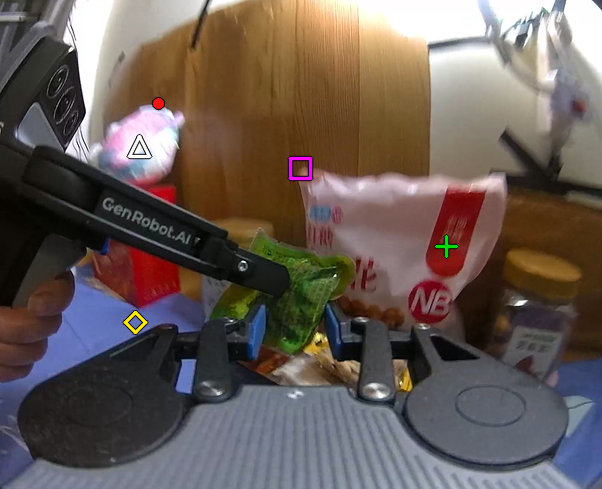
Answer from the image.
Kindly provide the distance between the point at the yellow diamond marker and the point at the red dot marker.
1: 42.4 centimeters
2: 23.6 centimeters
1
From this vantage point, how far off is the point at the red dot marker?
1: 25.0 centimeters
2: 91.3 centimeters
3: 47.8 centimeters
3
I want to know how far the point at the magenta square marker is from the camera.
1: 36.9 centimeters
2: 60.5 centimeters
1
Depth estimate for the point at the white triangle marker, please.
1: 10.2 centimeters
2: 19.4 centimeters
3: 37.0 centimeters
3
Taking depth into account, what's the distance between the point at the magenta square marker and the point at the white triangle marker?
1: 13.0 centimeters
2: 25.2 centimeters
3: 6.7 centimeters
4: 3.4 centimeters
2
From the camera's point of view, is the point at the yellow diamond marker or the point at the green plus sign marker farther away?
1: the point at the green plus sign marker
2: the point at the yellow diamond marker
2
